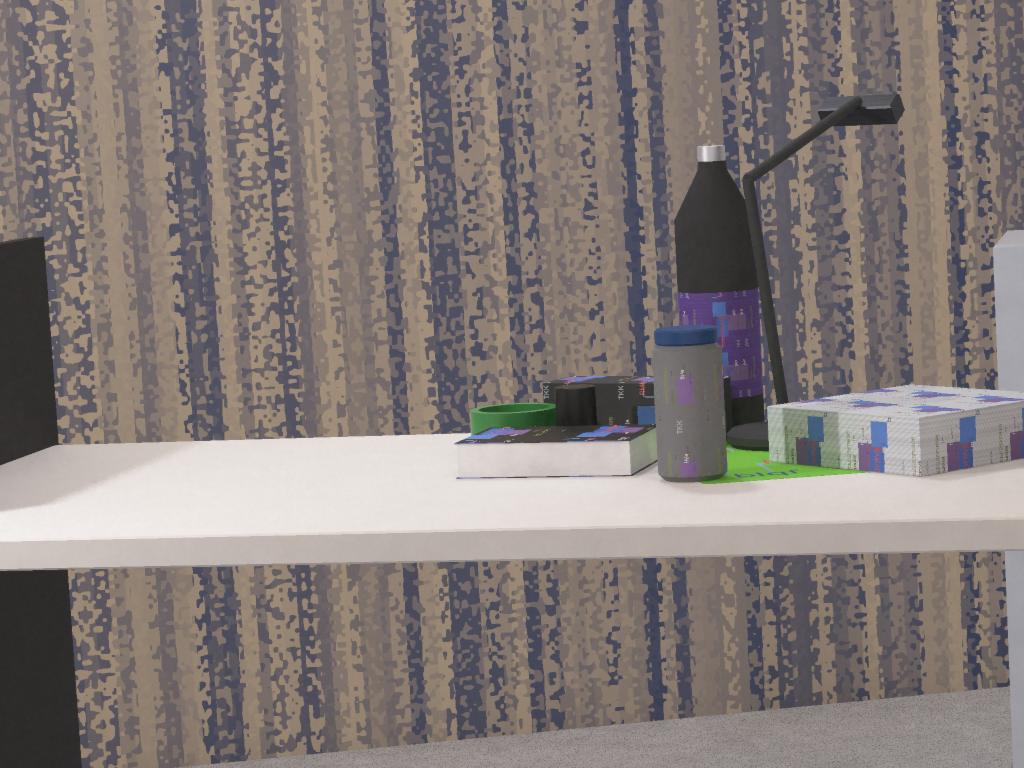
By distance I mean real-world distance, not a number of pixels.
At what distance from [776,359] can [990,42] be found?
2634 mm

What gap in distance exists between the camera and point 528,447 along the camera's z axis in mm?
3001

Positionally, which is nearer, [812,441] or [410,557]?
[410,557]

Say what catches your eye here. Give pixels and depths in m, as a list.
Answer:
- jar (689, 403): 2.888 m
- book (557, 451): 2.993 m

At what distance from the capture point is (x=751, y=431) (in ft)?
10.256

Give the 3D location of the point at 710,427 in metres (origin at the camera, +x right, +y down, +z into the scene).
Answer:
(0.191, 0.042, 2.895)

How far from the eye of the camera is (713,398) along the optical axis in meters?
2.895

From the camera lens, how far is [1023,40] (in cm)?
562.0

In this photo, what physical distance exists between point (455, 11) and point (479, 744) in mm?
1331

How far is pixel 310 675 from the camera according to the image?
5.472 m

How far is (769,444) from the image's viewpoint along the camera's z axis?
3.013 meters

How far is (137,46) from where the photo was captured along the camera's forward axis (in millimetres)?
5310

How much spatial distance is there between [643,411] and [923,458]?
423 mm

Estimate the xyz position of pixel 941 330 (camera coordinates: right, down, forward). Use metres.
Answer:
(0.806, -0.100, 5.641)

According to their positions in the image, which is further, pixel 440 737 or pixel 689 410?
pixel 440 737

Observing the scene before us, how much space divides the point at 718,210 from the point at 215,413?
7.567 ft

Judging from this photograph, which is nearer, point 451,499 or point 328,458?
point 451,499

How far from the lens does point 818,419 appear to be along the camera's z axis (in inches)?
116.27
